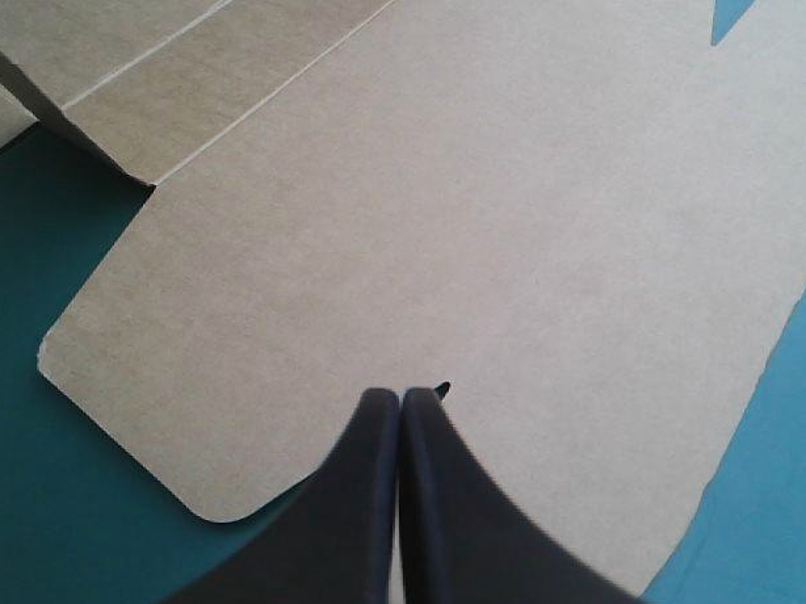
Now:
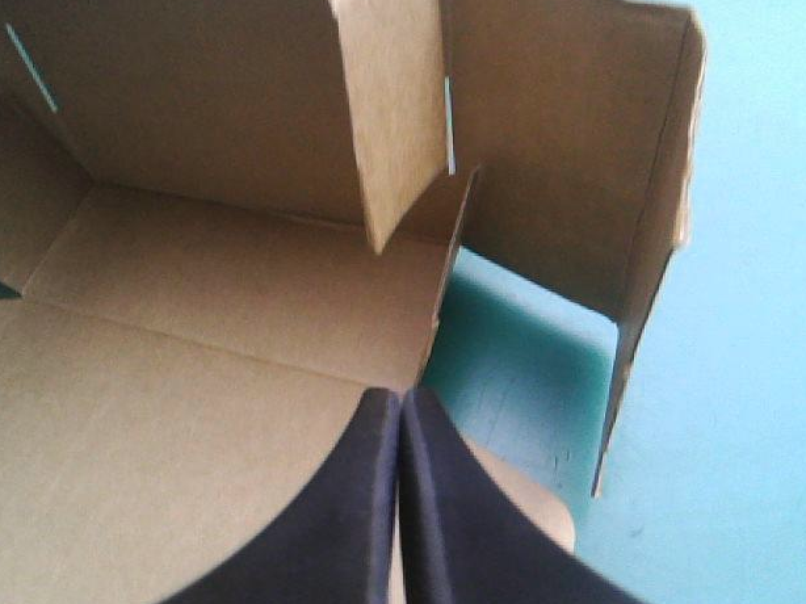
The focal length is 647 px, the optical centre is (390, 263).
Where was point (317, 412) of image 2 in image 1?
[307, 219]
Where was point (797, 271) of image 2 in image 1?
out of view
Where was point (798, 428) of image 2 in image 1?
out of view
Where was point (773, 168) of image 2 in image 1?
out of view
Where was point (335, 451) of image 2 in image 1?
on the gripper
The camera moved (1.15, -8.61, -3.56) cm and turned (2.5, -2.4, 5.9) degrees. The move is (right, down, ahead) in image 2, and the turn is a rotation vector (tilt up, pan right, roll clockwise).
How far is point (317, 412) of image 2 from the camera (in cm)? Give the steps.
In image 1: (307, 219)
Lens distortion: small
Corrected for the turn = (307, 219) rotated by (-2.5, 2.4, -5.9) degrees = (332, 255)
Parallax in y = 255 - 412 = -157 px
Pixels from centre = 255 - 263 = -8 px
Depth = (focal length * move down - pixels from centre * move ahead) / parallax = (647 * (-8.61) - (-8) * (-3.56)) / (-157) = (-5570.67 - 28.48) / (-157) = -5599.15 / (-157) = 35.7 cm
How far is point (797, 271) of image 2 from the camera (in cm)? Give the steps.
In image 1: out of view, so can't triangulate
Depth by eye ≈ 38.2 cm
